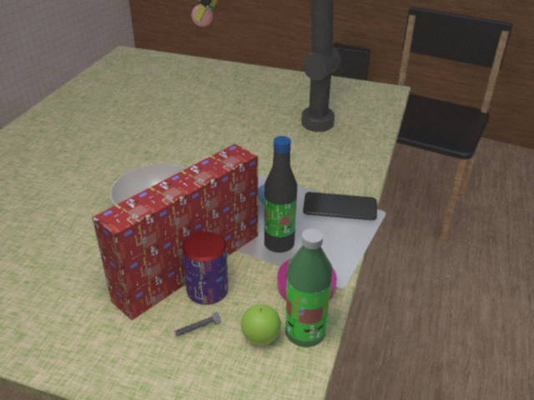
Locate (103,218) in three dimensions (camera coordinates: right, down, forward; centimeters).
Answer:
(-24.7, 2.8, 85.5)

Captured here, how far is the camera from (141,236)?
86.9 centimetres

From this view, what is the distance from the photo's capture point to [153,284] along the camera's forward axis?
37.05 inches

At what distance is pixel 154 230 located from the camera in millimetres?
886

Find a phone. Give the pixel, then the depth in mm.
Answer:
(340,206), 1183 mm

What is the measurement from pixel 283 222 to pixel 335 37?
2.498 m

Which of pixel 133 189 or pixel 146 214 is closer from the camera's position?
pixel 146 214

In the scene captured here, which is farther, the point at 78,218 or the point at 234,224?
the point at 78,218

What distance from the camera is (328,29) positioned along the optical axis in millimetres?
1308

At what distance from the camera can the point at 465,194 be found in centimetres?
276.1

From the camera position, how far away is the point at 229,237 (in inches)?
41.18

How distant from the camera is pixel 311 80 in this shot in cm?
139.4

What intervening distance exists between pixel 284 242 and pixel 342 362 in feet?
3.430

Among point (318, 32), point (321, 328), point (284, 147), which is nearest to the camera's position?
point (321, 328)

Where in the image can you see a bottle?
(308,292)

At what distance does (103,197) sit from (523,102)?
8.263 feet

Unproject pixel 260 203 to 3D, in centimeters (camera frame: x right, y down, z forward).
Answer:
(-1.3, 0.8, 120.1)

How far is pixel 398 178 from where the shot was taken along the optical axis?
286.5 cm

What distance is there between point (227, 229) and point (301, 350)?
0.855 ft
